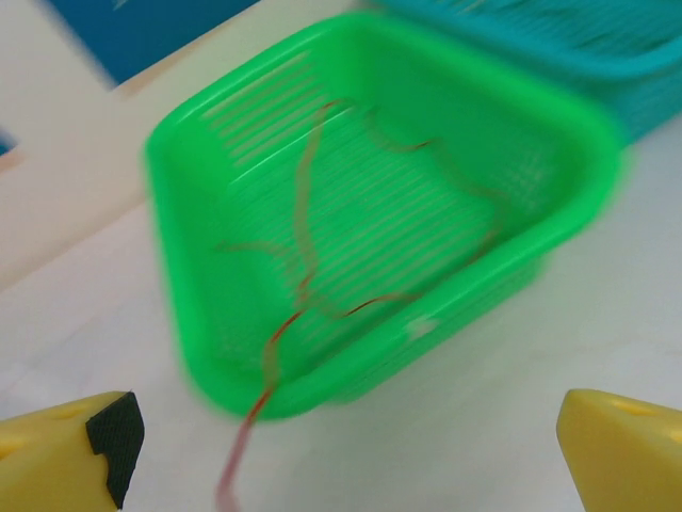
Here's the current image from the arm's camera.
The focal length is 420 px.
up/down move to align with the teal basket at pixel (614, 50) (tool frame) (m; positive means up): 0.08
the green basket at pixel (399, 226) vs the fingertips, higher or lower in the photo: higher
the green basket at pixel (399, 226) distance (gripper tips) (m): 0.27
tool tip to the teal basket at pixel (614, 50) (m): 0.45
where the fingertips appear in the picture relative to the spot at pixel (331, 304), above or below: below
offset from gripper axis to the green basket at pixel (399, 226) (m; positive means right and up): 0.04, -0.06
